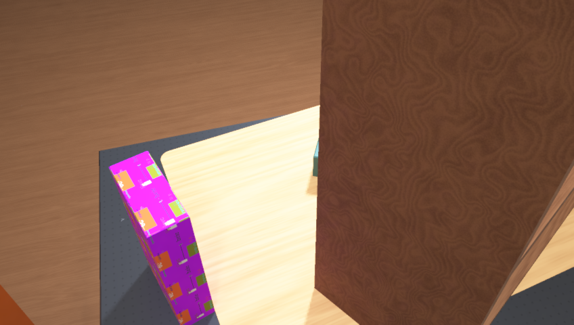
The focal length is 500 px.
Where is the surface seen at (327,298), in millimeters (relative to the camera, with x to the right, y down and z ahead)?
(43, 143, 524)

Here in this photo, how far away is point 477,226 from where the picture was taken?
0.30 m

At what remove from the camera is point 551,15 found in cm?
20.7

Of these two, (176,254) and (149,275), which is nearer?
(176,254)

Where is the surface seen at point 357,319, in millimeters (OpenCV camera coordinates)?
(71, 159, 501)

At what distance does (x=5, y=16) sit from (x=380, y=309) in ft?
8.53

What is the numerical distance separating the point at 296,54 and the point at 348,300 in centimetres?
175.8

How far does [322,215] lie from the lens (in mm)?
435

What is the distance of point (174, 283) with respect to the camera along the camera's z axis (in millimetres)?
447

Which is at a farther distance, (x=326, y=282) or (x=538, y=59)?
(x=326, y=282)

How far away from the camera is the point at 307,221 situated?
596 mm

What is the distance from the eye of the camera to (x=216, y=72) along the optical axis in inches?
81.40

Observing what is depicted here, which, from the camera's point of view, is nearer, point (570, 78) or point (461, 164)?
point (570, 78)

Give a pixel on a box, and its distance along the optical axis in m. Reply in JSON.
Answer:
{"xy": [164, 236], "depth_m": 0.400}

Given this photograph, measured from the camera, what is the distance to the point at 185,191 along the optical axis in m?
0.63

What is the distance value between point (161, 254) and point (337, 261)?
16.0 centimetres

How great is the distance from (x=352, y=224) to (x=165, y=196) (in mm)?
158

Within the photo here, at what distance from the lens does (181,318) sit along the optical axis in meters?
0.49
